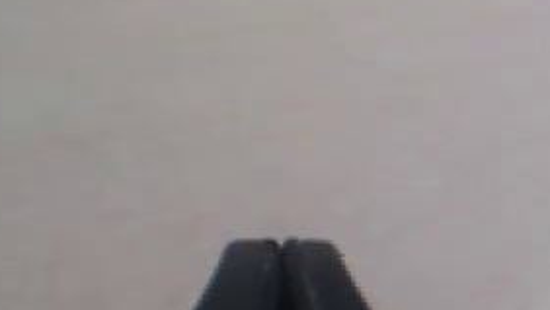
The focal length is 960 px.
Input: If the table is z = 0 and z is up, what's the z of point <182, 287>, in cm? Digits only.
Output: 0.0
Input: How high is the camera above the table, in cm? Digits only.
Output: 28.8
